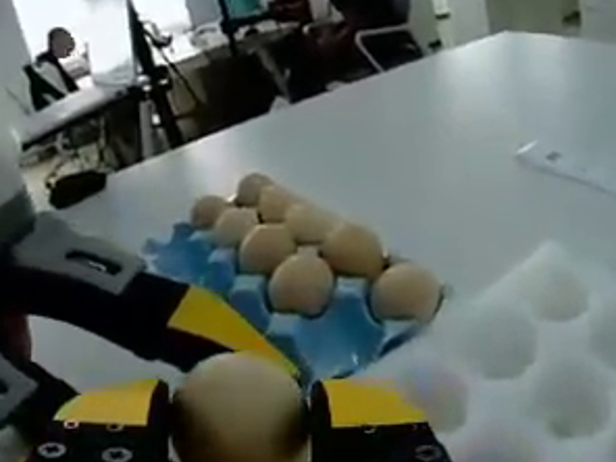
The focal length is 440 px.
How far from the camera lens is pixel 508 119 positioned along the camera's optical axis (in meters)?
0.530

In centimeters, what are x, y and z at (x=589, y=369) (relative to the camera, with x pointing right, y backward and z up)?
(14.5, -18.2, -7.3)

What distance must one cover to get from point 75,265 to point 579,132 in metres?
0.536

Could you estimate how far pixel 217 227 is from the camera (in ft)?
1.132

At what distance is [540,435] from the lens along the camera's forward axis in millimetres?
164

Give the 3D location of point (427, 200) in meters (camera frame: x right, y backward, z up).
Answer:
(0.116, -0.413, 0.027)

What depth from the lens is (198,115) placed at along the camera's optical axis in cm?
245.9

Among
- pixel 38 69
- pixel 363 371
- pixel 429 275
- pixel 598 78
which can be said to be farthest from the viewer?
pixel 38 69

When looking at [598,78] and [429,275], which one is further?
[598,78]

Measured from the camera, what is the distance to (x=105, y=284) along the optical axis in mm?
150

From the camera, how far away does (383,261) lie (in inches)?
11.48

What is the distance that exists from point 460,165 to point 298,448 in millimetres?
408

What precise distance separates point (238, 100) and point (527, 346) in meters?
2.344

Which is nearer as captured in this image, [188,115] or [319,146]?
[319,146]

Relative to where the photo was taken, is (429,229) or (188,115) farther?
(188,115)

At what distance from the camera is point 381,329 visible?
0.248 m

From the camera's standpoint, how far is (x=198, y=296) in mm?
150

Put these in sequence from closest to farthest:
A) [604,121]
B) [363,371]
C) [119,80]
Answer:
1. [363,371]
2. [604,121]
3. [119,80]

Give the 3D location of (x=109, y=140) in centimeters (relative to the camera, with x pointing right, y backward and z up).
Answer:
(-113.2, -229.6, 50.8)

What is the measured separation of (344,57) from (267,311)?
2.055 m

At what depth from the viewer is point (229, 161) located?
0.613 m

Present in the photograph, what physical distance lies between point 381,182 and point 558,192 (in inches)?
7.42

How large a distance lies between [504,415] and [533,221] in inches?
8.42
